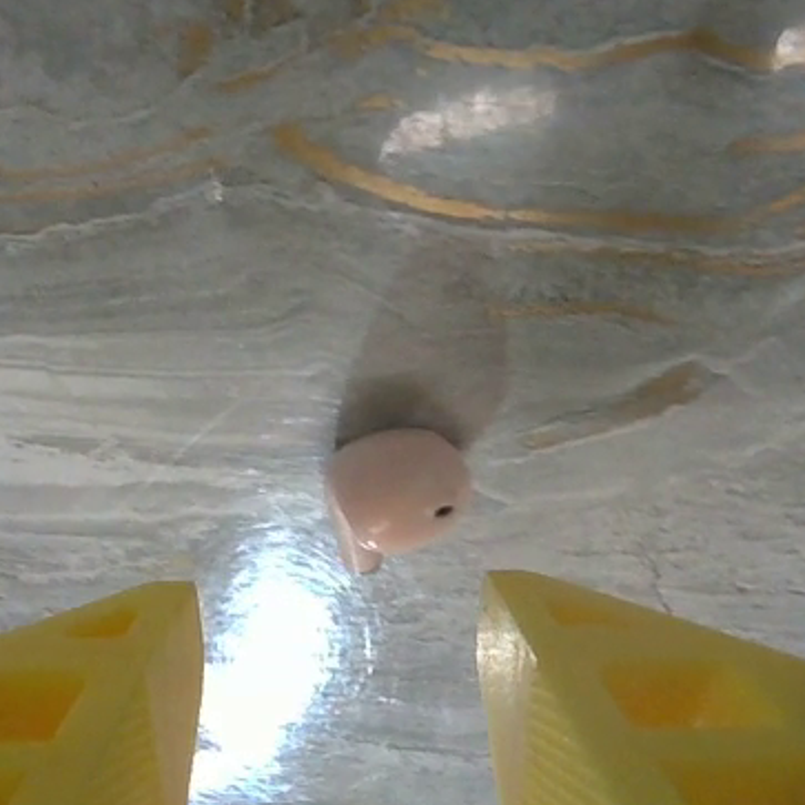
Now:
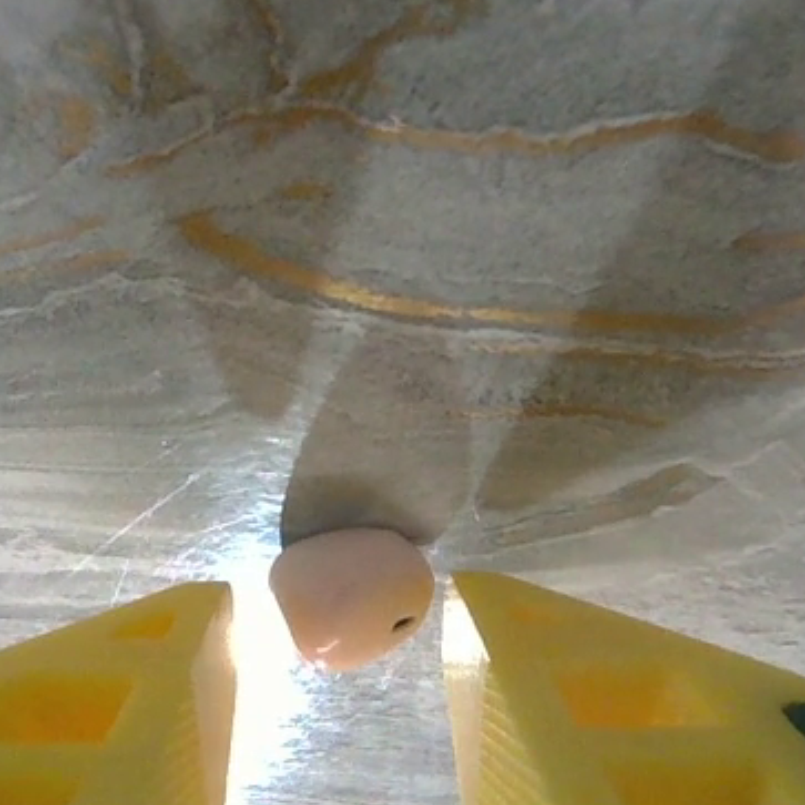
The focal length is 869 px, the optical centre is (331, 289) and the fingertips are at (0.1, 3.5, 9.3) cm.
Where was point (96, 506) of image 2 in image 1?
[174, 413]
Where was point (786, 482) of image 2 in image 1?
[780, 378]
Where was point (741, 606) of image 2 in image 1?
[745, 511]
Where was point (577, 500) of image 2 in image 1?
[599, 399]
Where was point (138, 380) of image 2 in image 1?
[224, 283]
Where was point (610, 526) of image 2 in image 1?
[628, 427]
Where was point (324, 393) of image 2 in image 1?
[383, 293]
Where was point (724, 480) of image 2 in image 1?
[726, 377]
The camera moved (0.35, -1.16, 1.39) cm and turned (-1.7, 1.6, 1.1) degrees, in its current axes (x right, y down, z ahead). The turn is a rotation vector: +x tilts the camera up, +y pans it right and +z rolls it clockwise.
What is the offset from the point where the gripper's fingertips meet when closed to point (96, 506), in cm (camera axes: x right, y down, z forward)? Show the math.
Same point in image 1: (174, 413)
Lens distortion: small
Corrected for the turn = (174, 413) rotated by (1.7, -1.6, -1.1) degrees = (152, 391)
Parallax in y = 391 - 506 = -115 px
Pixels from centre = 391 - 289 = 102 px
Depth = (focal length · move down - pixels from centre · move ahead) / parallax = (869 · (-1.16) - 102 · 1.39) / (-115) = (-1008.04 - 141.78) / (-115) = -1149.82 / (-115) = 10.0 cm
Right of the camera = (x - centre x) · depth / focal length = (96 - 331) · 10.0 / 869 = -2.7 cm
Down from the camera = (y - centre y) · depth / focal length = (506 - 289) · 10.0 / 869 = 2.5 cm
From the fingertips = (right, down, depth) - fingertips = (-2.7, 2.5, 10.0) - (0.1, 3.5, 9.3) = (-2.8, -1.0, 0.7) cm
If I closed now, would that point be between the fingertips? maybe
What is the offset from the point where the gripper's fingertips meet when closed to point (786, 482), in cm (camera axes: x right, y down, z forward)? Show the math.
Same point in image 1: (780, 378)
Lens distortion: small
Corrected for the turn = (780, 378) rotated by (1.7, -1.6, -1.1) degrees = (750, 343)
Parallax in y = 343 - 482 = -139 px
Pixels from centre = 343 - 289 = 54 px
Depth = (focal length · move down - pixels from centre · move ahead) / parallax = (869 · (-1.16) - 54 · 1.39) / (-139) = (-1008.04 - 75.06) / (-139) = -1083.1 / (-139) = 7.8 cm
Right of the camera = (x - centre x) · depth / focal length = (786 - 331) · 7.8 / 869 = 4.1 cm
Down from the camera = (y - centre y) · depth / focal length = (482 - 289) · 7.8 / 869 = 1.7 cm
From the fingertips = (right, down, depth) - fingertips = (4.1, 1.7, 7.8) - (0.1, 3.5, 9.3) = (4.0, -1.8, -1.5) cm
If I closed now, would that point be between the fingertips? no
